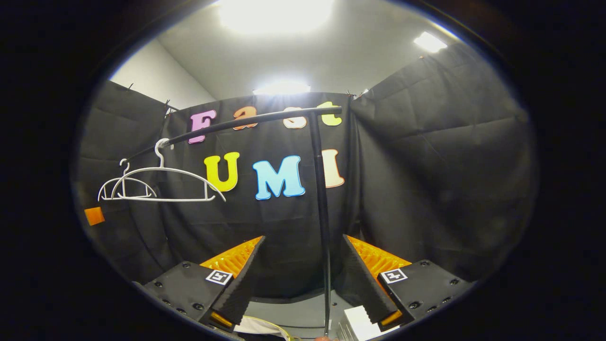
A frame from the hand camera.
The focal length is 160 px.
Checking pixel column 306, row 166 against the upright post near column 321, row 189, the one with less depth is the upright post near column 321, row 189.
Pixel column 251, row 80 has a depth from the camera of 220.2cm.
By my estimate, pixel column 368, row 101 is 106.3cm from the camera.
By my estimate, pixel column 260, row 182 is 96.4cm from the camera.
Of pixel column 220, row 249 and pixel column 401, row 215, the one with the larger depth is pixel column 220, row 249.
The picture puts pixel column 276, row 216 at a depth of 92.8cm.
